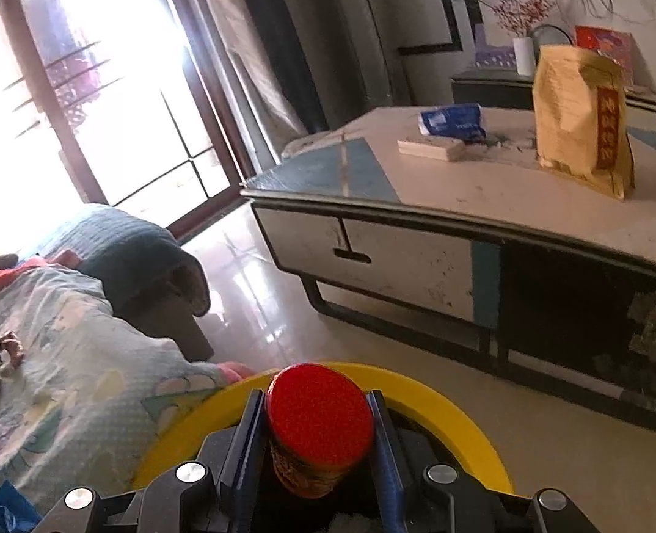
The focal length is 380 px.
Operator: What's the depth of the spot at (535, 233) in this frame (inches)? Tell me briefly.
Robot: The spot at (535, 233) has a depth from the camera of 19.2 in.
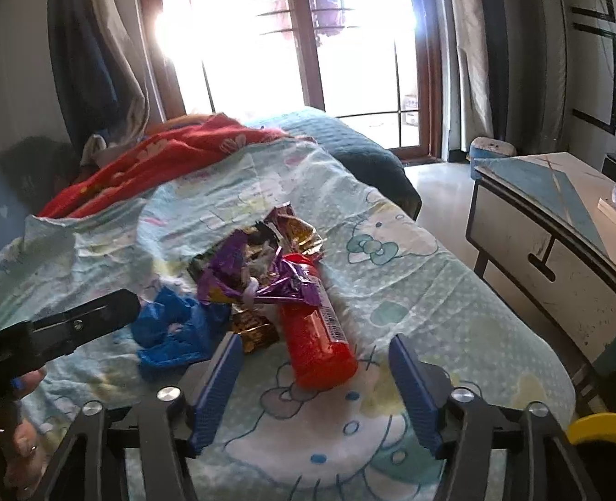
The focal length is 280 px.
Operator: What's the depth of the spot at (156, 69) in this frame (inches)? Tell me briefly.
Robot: The spot at (156, 69) has a depth from the camera of 44.4 in.
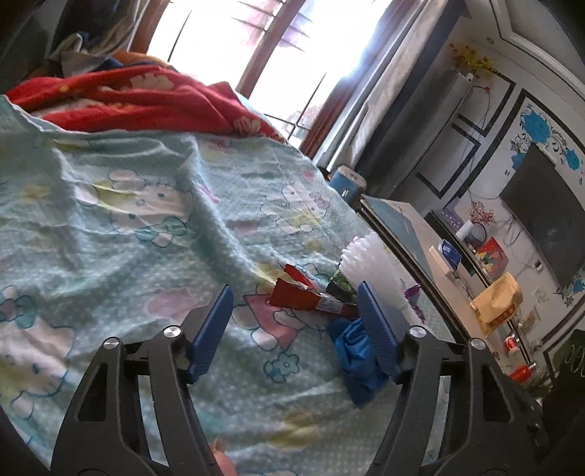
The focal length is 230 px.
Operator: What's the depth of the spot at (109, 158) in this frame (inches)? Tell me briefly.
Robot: The spot at (109, 158) has a depth from the camera of 7.0 in.
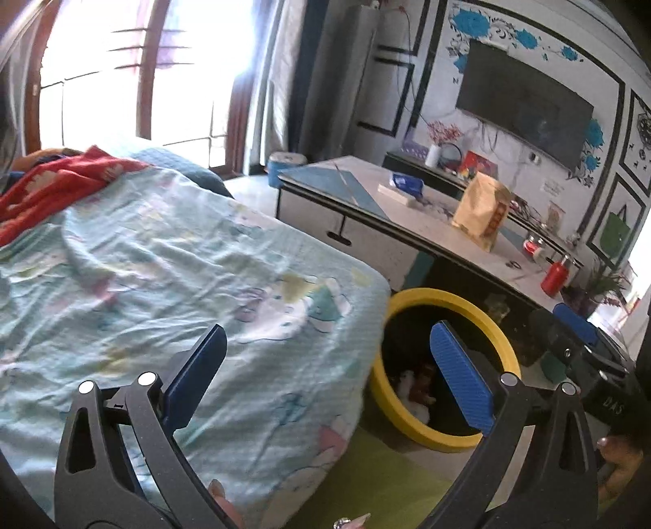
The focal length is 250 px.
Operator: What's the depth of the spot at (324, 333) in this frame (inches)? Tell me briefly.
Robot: The spot at (324, 333) has a depth from the camera of 8.9 in.
